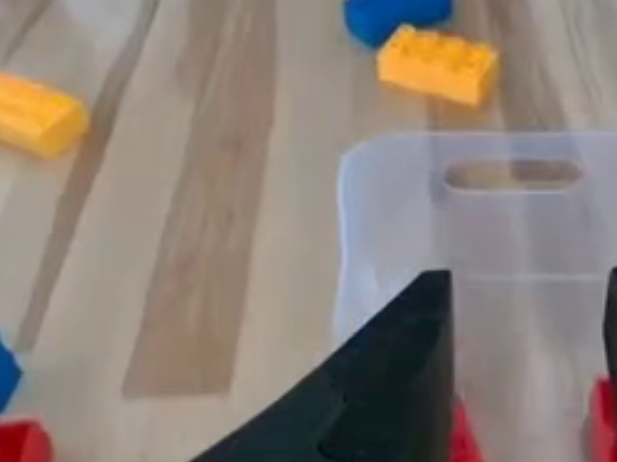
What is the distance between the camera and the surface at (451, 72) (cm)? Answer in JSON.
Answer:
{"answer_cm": 44.4}
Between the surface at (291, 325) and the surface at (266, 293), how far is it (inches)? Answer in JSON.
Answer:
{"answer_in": 0.9}
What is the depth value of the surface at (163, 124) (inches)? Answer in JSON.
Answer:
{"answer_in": 18.6}
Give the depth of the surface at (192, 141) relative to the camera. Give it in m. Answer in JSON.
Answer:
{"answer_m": 0.461}
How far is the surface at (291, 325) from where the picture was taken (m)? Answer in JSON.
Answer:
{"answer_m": 0.368}
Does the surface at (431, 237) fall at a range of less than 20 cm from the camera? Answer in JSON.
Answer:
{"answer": false}
